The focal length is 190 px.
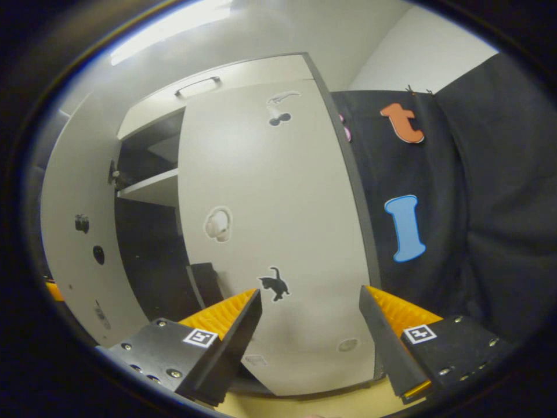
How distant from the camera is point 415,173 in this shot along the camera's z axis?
1.995ft

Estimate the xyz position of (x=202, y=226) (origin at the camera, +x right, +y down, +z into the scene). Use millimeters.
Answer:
(-102, 26, 233)

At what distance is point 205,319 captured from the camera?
0.303 ft

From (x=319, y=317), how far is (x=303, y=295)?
51 millimetres

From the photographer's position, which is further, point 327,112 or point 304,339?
point 327,112

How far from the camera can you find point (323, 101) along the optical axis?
26.7 cm

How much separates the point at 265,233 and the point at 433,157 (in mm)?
844

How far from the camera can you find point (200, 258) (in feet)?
0.740

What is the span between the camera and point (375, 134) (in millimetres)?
675

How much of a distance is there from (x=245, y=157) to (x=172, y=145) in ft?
1.216

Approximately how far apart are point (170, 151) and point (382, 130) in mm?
848

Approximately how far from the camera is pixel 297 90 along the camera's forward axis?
0.888 feet

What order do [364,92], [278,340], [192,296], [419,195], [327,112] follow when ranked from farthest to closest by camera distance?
[364,92] → [419,195] → [192,296] → [327,112] → [278,340]

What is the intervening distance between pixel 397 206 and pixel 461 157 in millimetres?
511

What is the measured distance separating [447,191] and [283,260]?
795 mm

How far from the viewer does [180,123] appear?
35.8 cm

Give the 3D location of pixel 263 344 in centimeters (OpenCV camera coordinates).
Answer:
(-3.6, 23.6, 21.6)

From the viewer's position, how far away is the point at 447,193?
54.7cm

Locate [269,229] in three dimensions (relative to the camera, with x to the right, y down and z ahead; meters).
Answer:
(-0.012, 0.030, 0.236)

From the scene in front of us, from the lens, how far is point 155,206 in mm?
474

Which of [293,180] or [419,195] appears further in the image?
[419,195]

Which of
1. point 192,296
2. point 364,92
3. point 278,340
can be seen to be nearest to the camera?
point 278,340

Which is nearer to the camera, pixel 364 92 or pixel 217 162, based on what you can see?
pixel 217 162
